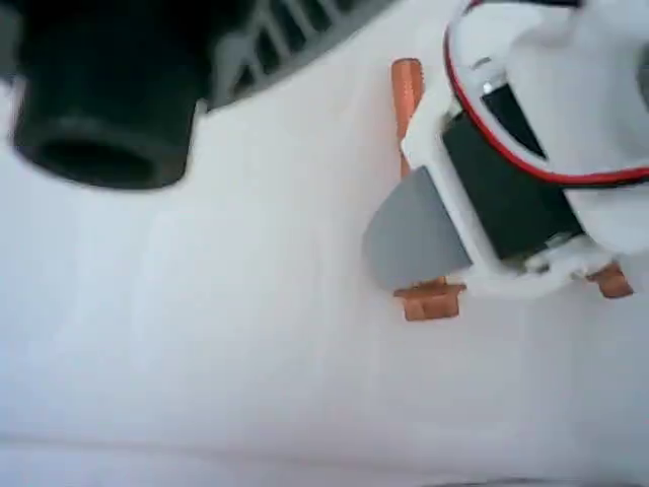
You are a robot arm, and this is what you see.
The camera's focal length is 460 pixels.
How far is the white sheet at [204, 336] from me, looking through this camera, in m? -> 0.286 m.
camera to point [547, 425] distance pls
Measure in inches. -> 10.3 in.
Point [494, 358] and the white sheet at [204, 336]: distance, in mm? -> 175 mm.
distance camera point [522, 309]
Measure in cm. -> 26.4 cm.
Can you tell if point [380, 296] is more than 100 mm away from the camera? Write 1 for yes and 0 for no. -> 1
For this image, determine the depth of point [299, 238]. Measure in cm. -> 27.9 cm.
